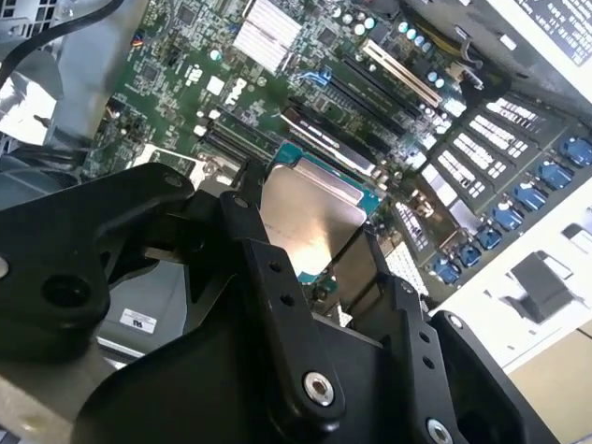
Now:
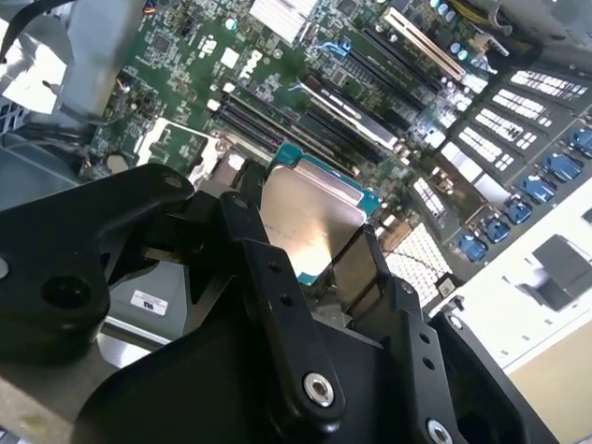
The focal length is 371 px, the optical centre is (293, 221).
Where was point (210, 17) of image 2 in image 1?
[196, 48]
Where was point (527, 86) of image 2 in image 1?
[499, 114]
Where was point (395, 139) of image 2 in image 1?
[372, 166]
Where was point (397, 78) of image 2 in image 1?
[377, 103]
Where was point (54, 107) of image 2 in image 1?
[45, 139]
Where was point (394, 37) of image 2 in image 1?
[373, 67]
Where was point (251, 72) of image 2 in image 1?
[236, 99]
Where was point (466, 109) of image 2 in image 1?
[445, 132]
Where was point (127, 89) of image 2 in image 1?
[117, 115]
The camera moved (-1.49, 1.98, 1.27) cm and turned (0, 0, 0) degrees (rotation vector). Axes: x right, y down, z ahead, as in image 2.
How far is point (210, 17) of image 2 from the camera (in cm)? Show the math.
In image 1: (196, 48)
Lens distortion: small
With the camera's turn undone = (196, 48) rotated by (0, 0, 0) degrees = (196, 48)
Shift in y = 48 - 17 = 31 px
Pixels from centre = 48 - 221 = -173 px
Depth = (focal length * move down - pixels from centre * move ahead) / shift = (371 * 1.98 - (-173) * 1.27) / 31 = (734.58 - (-219.71)) / 31 = 954.29 / 31 = 30.8 cm
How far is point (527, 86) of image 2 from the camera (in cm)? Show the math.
In image 1: (499, 114)
Lens distortion: small
With the camera's turn undone = (499, 114) rotated by (0, 0, 0) degrees = (499, 114)
Shift in x = 499 - 527 = -28 px
Pixels from centre = 499 - 293 = 206 px
Depth = (focal length * move right - pixels from centre * move ahead) / shift = (371 * (-1.49) - 206 * 1.27) / (-28) = (-552.79 - 261.62) / (-28) = -814.41 / (-28) = 29.1 cm
